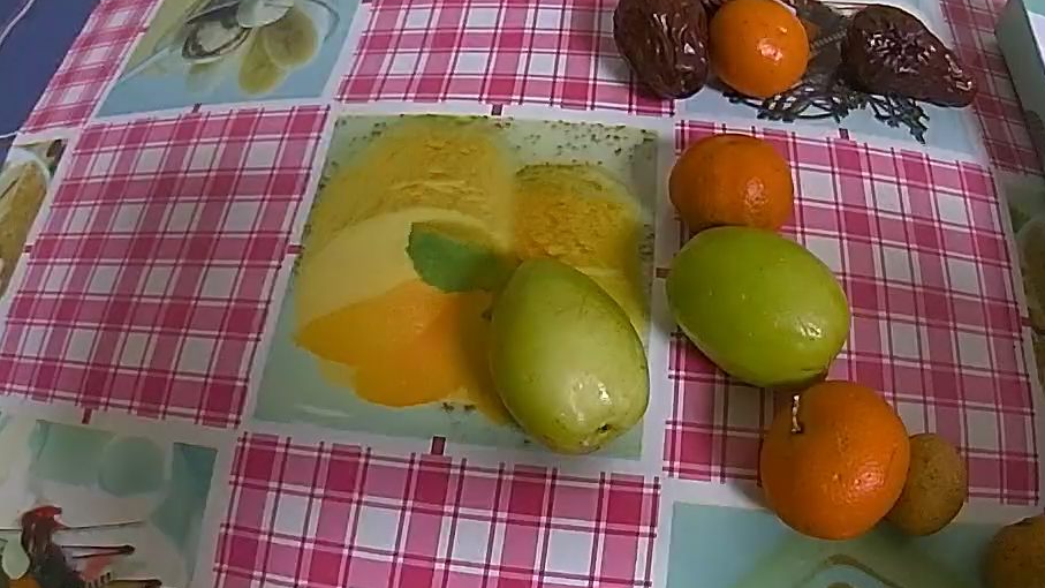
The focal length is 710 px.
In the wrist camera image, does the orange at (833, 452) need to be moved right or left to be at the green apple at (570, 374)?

left

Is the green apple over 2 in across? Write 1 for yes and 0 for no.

0

